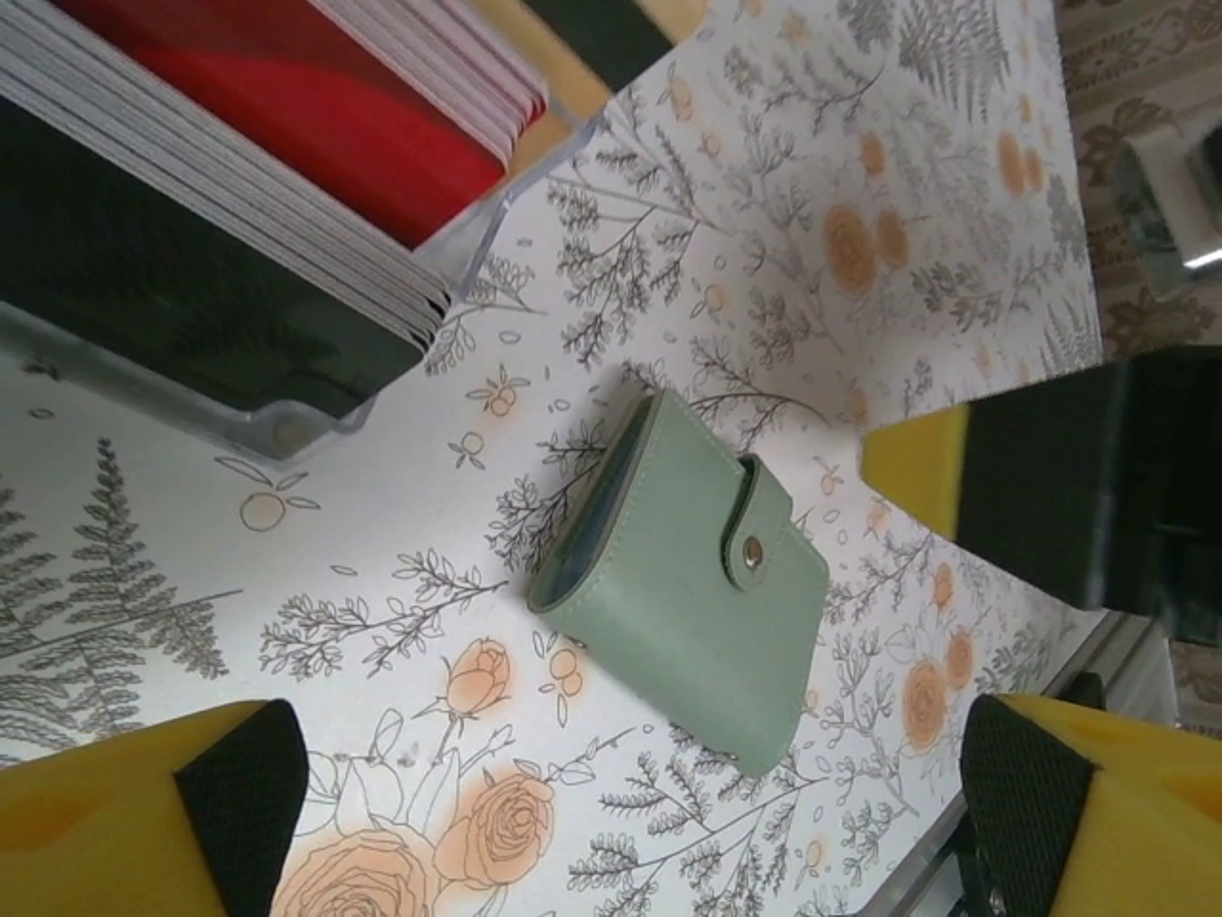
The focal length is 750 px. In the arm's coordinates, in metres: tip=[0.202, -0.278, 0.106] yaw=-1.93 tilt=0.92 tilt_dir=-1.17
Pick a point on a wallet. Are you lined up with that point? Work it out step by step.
Wallet: at (680, 574)
Where the gripper would land if lowered straight down: (340, 664)
Gap right in the picture ≈ 0.083 m
Gap up in the picture ≈ 0.017 m
Picture right, in the arm's axes = (cos(yaw), sin(yaw)) = (cos(-1.93), sin(-1.93)) = (-0.352, -0.936)
Picture up, in the arm's axes = (-sin(yaw), cos(yaw)) = (0.936, -0.352)
Move = gap right × picture right + gap up × picture up = 0.083 × (-0.352, -0.936) + 0.017 × (0.936, -0.352) = (-0.013, -0.084) m
Goal = tip + move = (0.202, -0.278) + (-0.013, -0.084) = (0.189, -0.362) m
Distance to move = √((-0.013)² + (-0.084)²) = 0.085 m
Lined up (within 0.02 m)? 0.085 ≥ 0.02, so no
